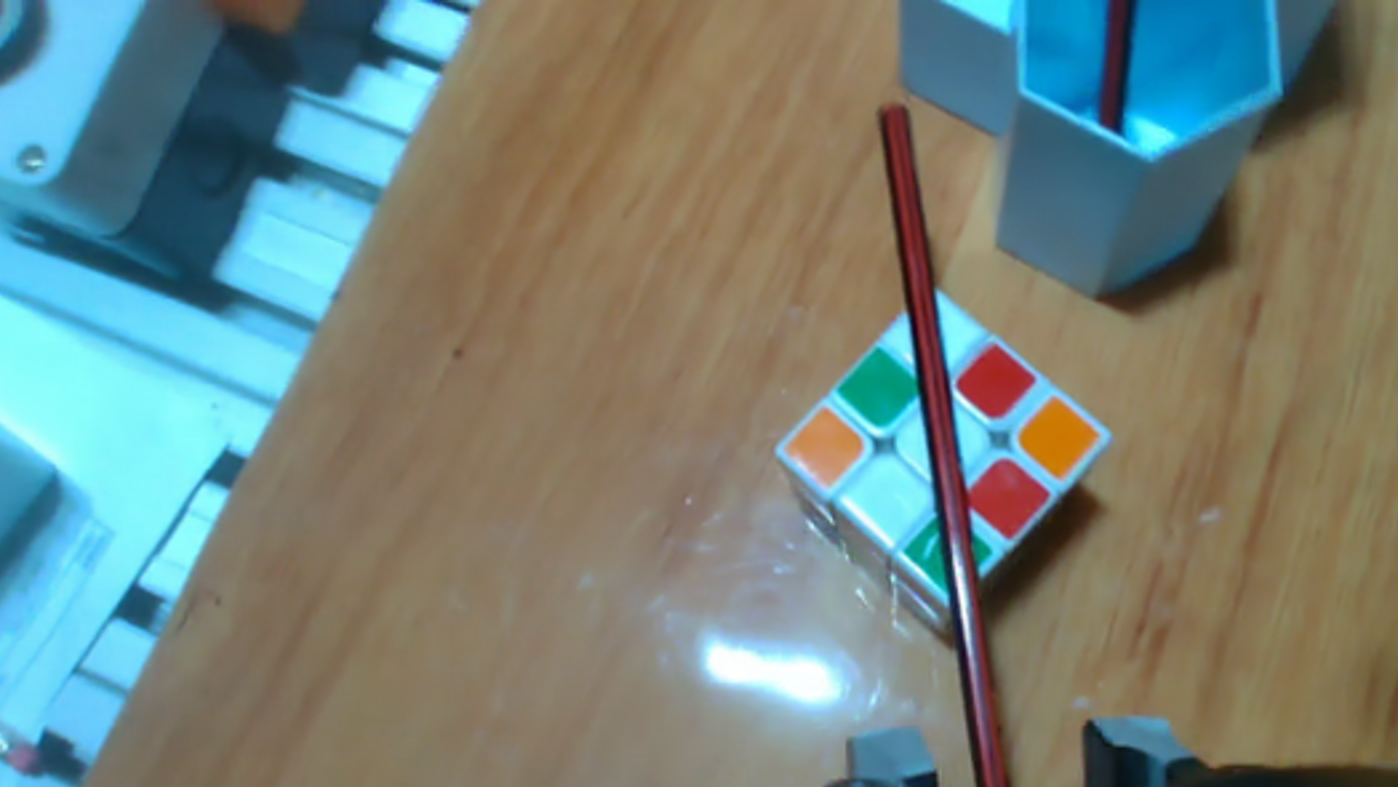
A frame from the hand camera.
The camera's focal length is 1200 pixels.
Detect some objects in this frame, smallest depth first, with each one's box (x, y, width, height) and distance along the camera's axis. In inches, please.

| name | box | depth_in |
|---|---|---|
| white puzzle cube | [776, 293, 334, 337] | 10.8 |
| dark red pencil | [1099, 0, 38, 136] | 11.3 |
| light blue hexagonal cup | [998, 0, 291, 296] | 11.5 |

